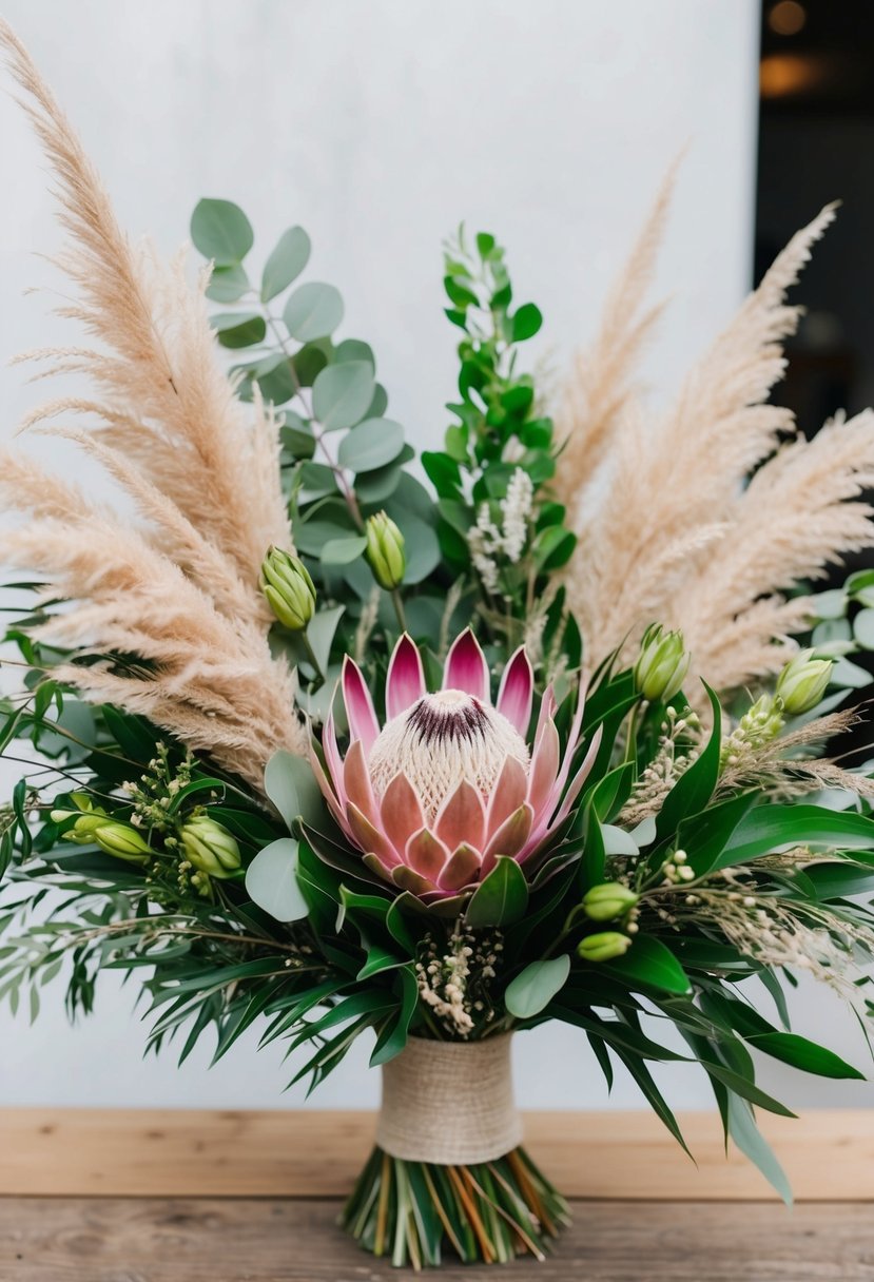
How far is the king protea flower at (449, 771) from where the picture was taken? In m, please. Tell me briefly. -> The depth is 0.811 meters.
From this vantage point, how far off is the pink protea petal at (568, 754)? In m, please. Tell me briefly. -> Approximately 0.830 meters.
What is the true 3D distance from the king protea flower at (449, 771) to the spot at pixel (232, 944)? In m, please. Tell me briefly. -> Roughly 0.175 meters.
